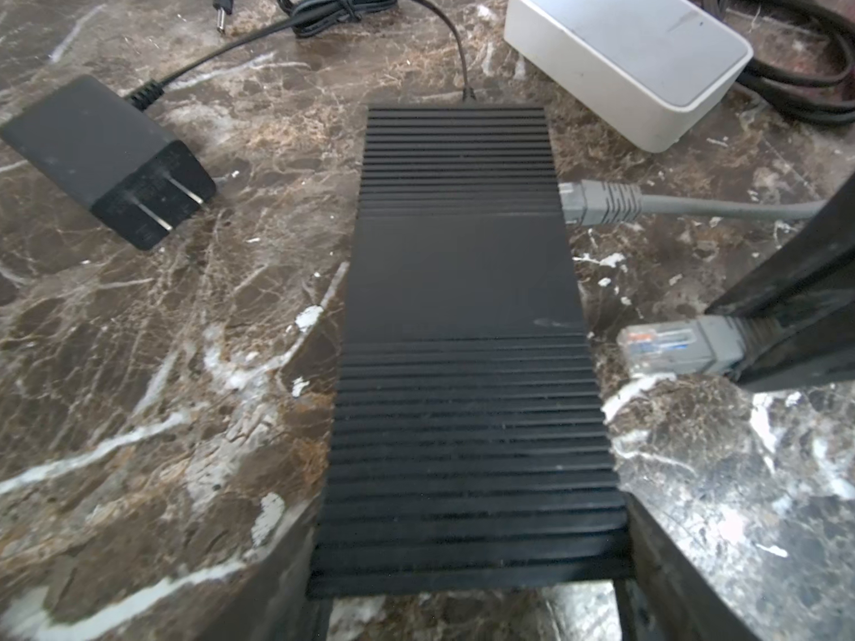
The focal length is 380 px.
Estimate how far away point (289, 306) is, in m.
0.14
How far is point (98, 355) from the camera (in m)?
0.12
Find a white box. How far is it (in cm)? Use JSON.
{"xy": [612, 34], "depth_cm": 17.4}
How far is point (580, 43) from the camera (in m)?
0.17
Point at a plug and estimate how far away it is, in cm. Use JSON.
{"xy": [114, 161], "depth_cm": 12.4}
